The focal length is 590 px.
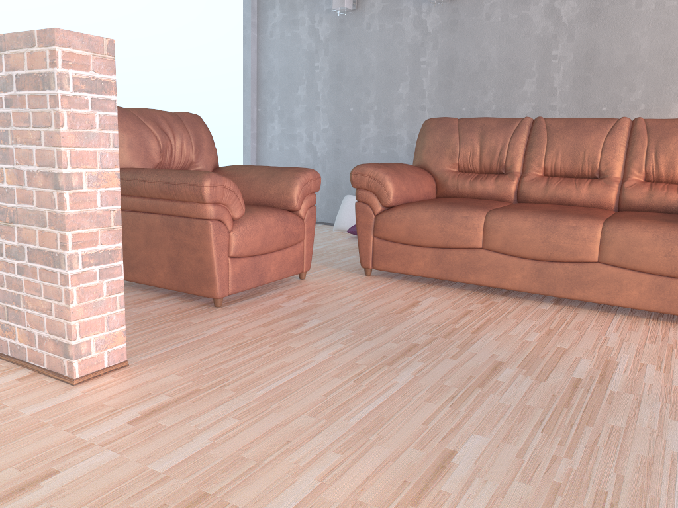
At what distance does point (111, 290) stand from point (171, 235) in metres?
0.83

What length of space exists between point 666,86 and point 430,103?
173 centimetres

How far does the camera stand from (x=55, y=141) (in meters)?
1.70

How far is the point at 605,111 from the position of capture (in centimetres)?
424

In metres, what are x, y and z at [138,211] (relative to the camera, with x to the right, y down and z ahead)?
(-0.95, -0.20, 2.78)

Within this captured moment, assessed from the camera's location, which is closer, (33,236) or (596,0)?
(33,236)

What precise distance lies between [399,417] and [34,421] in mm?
999

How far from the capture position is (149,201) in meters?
2.70

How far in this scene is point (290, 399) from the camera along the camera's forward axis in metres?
1.77

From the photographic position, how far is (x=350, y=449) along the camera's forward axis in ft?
4.90

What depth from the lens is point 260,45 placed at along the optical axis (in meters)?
5.70

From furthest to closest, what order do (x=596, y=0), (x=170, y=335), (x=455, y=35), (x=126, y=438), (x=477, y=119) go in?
(x=455, y=35) > (x=596, y=0) > (x=477, y=119) > (x=170, y=335) > (x=126, y=438)

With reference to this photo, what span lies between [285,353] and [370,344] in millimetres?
346

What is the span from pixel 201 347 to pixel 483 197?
6.95ft

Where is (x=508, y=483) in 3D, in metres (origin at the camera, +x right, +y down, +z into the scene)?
(0.39, 0.53, 1.36)

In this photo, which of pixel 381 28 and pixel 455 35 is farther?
pixel 381 28

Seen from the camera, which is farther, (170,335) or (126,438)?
(170,335)

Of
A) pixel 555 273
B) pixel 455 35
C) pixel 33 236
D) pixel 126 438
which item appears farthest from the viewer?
pixel 455 35

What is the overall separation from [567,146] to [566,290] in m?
1.01

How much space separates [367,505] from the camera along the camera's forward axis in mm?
1265

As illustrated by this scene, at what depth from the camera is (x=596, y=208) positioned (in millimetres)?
3239

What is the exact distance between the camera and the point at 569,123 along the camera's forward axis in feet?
11.5

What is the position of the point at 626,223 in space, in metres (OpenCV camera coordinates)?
(1.33, -0.14, 2.72)
